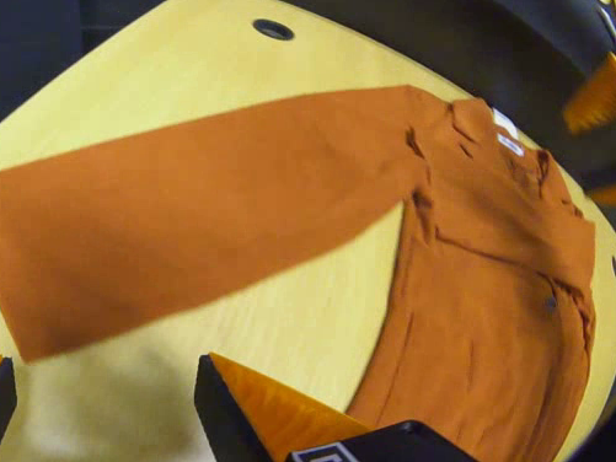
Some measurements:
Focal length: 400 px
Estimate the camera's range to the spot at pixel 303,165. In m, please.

0.290 metres or so.

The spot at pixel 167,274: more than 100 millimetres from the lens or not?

yes

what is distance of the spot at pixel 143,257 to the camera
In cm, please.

The spot at pixel 143,257 sits about 19.4 centimetres away.

